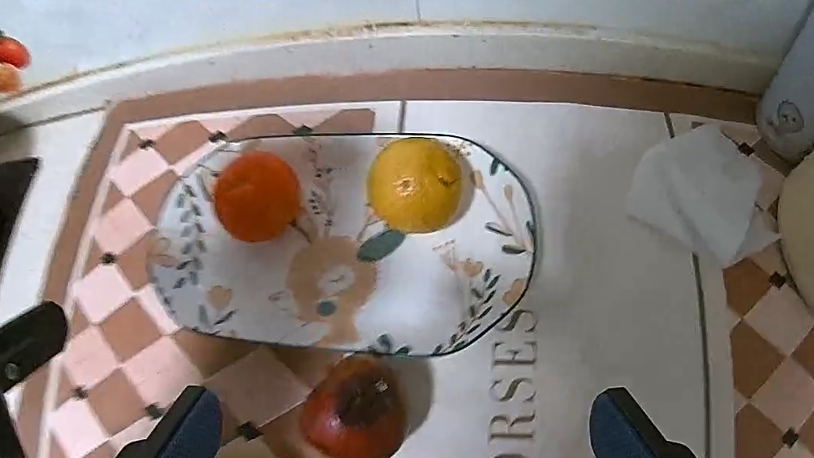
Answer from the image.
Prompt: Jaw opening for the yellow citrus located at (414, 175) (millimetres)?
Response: 59mm.

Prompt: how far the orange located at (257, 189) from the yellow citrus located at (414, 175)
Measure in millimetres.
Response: 106mm.

